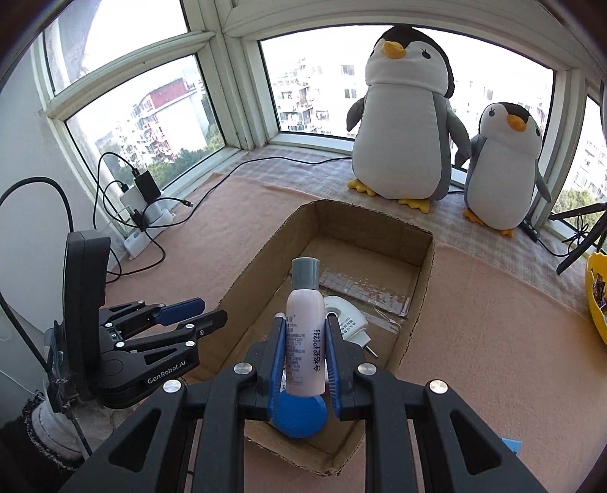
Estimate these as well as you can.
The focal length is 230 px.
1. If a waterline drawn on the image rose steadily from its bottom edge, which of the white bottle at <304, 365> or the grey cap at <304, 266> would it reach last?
the grey cap
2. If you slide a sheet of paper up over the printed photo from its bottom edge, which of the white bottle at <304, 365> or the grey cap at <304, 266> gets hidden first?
the white bottle
